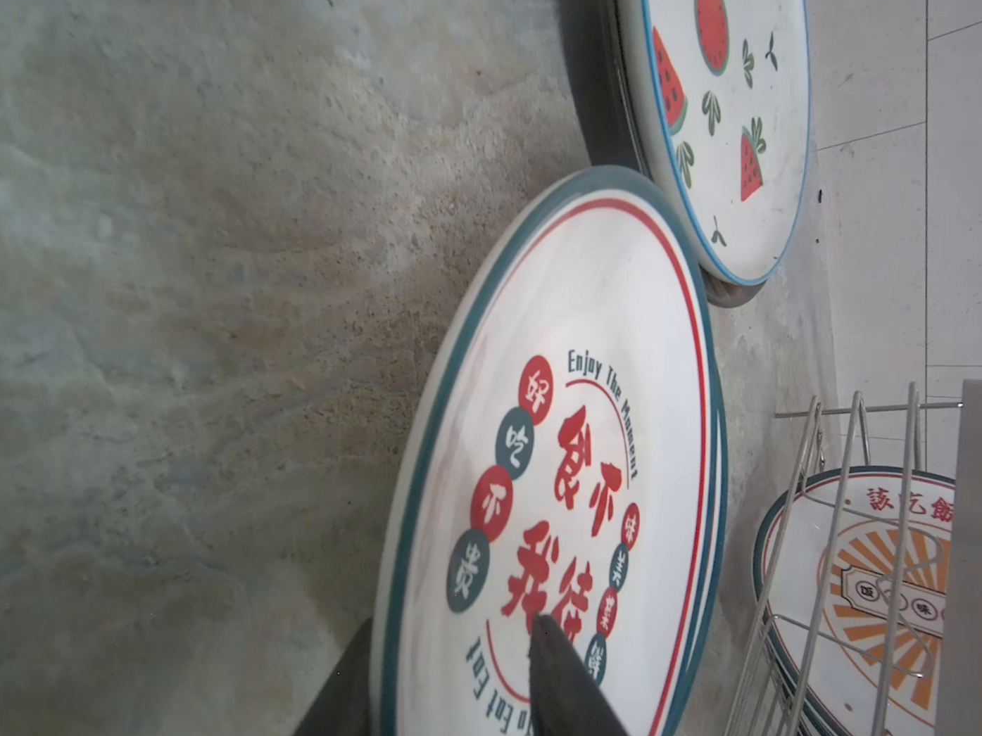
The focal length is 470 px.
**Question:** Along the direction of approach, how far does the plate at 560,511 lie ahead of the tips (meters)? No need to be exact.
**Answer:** 0.06 m.

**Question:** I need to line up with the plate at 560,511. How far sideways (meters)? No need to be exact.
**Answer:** Right 0.04 m.

